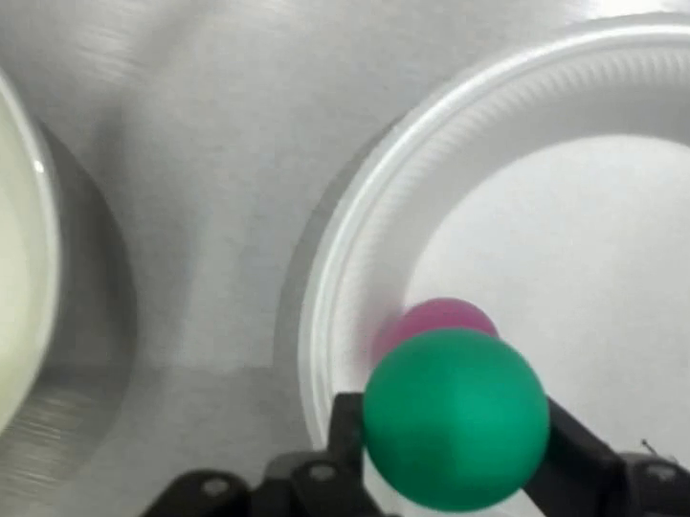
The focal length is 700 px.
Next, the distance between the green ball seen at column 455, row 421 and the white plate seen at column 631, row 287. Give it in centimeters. about 15.7 centimeters
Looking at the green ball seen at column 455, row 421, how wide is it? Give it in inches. about 1.5 inches
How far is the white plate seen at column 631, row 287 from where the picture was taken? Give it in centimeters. about 26.8 centimeters
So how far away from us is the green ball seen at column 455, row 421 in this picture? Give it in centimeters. about 14.6 centimeters
